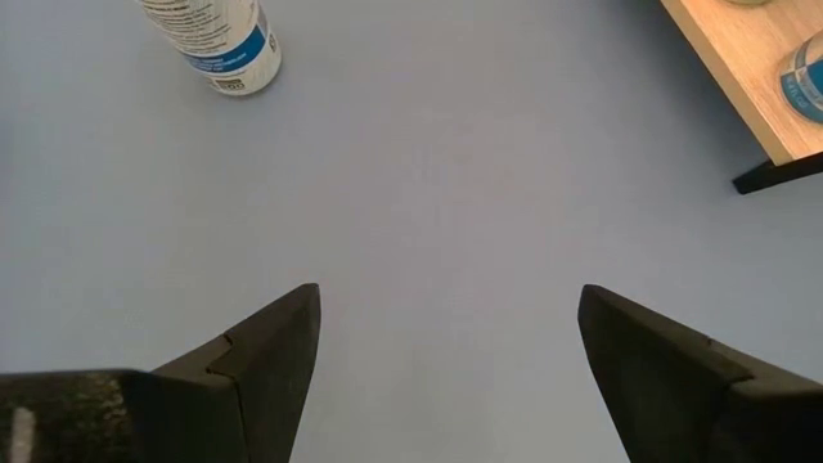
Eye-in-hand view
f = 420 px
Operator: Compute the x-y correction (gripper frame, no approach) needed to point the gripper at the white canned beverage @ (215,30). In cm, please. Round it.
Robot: Move the gripper 12 cm to the left and 8 cm up.
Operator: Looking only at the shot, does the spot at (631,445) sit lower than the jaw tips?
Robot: Yes.
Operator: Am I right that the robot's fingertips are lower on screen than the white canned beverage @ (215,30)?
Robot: Yes.
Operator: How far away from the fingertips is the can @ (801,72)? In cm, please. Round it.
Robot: My estimate: 26 cm.
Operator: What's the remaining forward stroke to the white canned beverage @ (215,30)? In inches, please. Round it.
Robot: Still 6 in.
